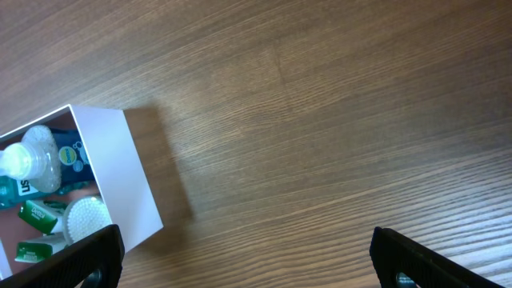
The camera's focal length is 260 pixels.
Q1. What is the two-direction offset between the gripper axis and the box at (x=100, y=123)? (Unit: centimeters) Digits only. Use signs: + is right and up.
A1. -20.3, -4.6

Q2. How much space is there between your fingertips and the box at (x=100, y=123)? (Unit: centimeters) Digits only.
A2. 32.2

